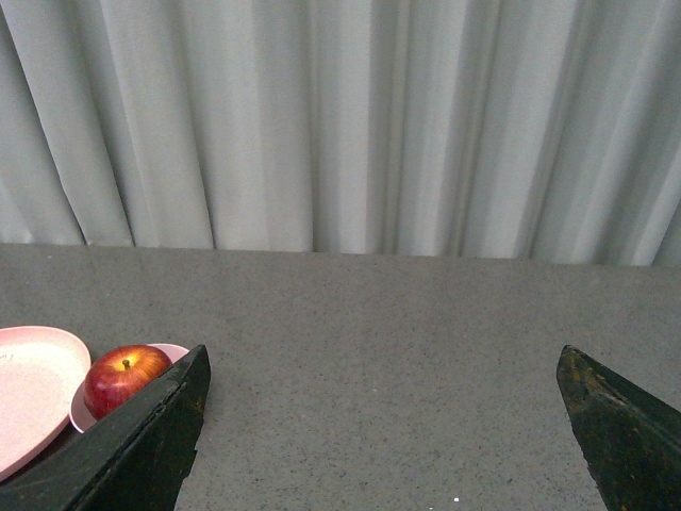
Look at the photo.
[INFO] depth excess of the point at <268, 80> over the point at <569, 402> (inches): 19
[INFO] the apple @ <122, 376> distance to camera (inches): 15
[INFO] estimated depth of the point at <201, 79> (inches): 24
[INFO] nearest to cam (the point at <418, 471>|the point at <283, 390>): point at <418, 471>
[INFO] line length the point at <418, 471> to the apple @ <122, 376> (inches): 11
